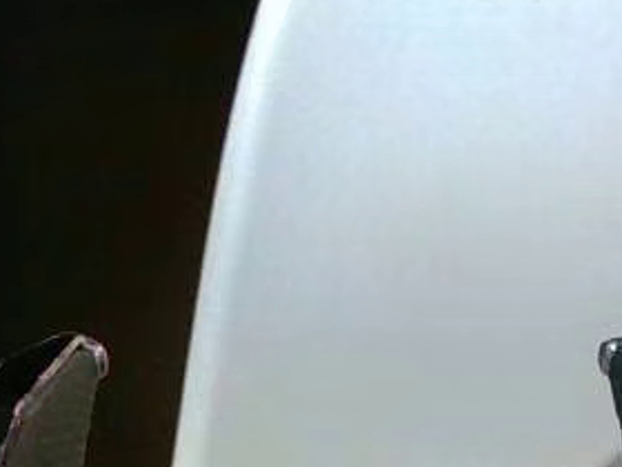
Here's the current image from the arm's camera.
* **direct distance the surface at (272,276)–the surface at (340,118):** 8.0 centimetres
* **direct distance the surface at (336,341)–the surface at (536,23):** 17.1 centimetres
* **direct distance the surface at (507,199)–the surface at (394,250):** 5.7 centimetres
